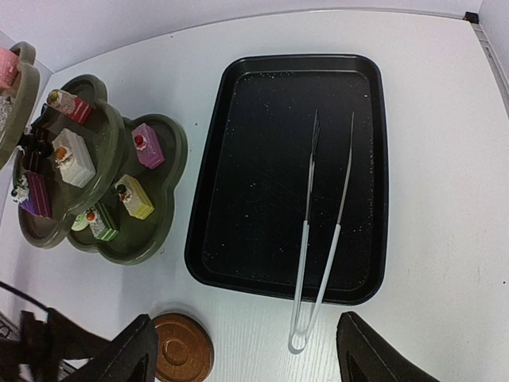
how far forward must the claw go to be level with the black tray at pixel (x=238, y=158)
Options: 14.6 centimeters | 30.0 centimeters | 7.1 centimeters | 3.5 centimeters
30.0 centimeters
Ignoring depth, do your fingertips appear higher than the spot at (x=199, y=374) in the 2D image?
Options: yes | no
yes
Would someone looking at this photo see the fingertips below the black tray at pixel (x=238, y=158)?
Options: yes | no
yes
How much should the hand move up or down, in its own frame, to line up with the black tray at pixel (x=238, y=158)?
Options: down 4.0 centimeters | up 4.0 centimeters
down 4.0 centimeters
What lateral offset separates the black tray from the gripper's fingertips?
Left 1.0 centimeters.
